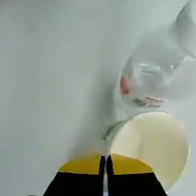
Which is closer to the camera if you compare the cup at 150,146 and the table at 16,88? the cup
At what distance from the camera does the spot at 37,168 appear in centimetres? 20.9 cm
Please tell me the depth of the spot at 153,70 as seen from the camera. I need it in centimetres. 11.7 cm
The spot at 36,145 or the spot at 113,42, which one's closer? the spot at 36,145
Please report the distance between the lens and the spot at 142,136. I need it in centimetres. 12.4 cm
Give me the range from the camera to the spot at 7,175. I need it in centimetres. 20.2 cm
